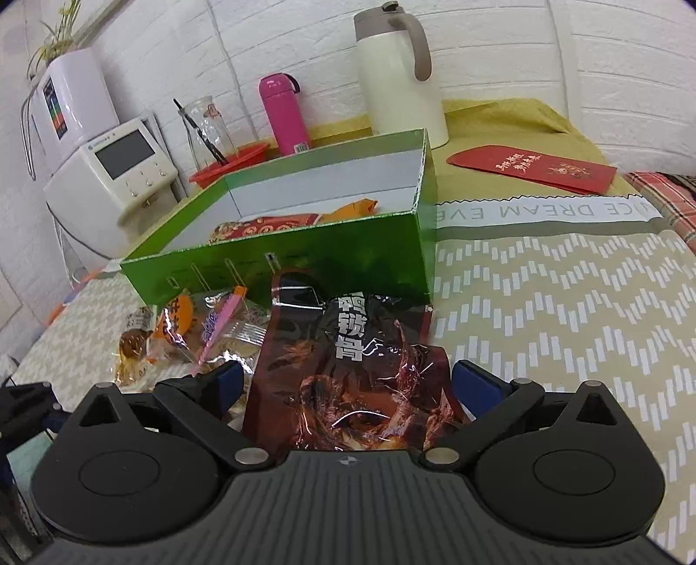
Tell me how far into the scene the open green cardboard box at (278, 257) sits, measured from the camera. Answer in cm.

20.0 cm

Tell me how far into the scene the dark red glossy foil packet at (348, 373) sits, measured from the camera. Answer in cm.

14.3 cm

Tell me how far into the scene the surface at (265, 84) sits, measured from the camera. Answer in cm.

51.7 cm

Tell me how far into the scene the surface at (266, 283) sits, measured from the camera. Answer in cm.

21.8 cm

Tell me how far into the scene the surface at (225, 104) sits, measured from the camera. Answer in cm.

64.0 cm

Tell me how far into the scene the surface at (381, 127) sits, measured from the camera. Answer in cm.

50.0 cm

